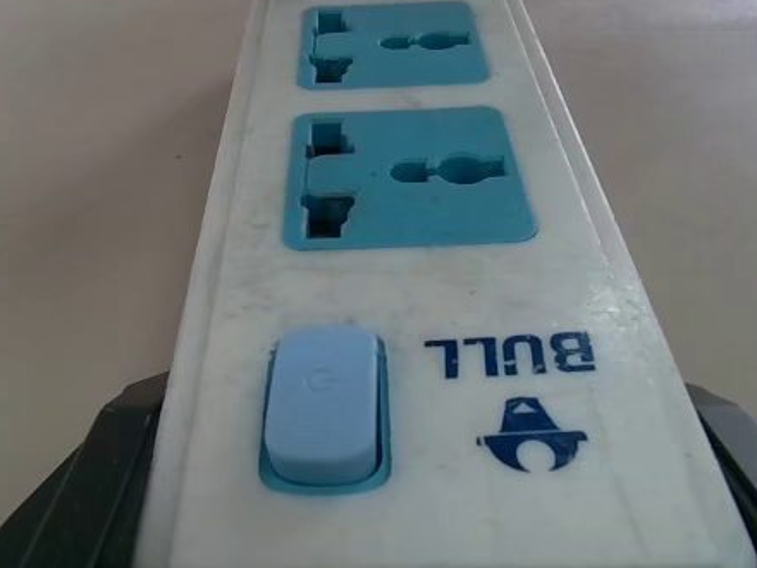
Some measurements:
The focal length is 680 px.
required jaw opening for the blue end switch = 12 mm
